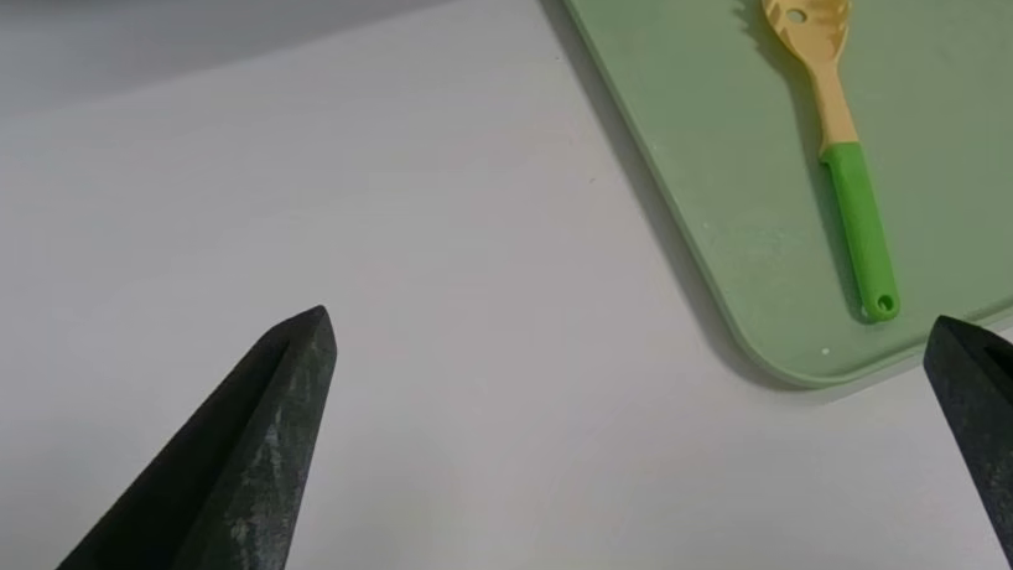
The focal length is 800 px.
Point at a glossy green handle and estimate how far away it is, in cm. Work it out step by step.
Pixel: (845, 154)
Opposite edges: (839, 144), (884, 320)
Size in the image = √((884 - 839)² + (320 - 144)²) = 182 px
True size ≈ 7.6 cm
Depth = focal length · true size / size in the image = 800 · 7.6 / 182 = 33.4 cm
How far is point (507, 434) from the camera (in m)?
0.292
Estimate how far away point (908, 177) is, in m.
0.340
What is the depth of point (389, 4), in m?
0.351
